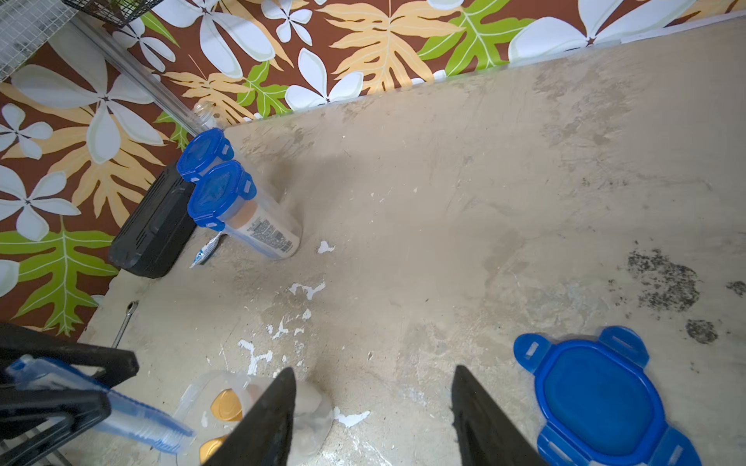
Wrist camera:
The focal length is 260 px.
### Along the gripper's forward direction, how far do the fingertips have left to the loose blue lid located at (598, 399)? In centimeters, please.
Roughly 8.0 cm

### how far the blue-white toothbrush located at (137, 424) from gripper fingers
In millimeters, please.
Roughly 157 mm

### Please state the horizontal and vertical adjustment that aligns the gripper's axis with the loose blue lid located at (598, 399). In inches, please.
Right: 7.6 in, down: 5.2 in

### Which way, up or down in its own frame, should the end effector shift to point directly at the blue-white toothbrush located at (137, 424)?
Down

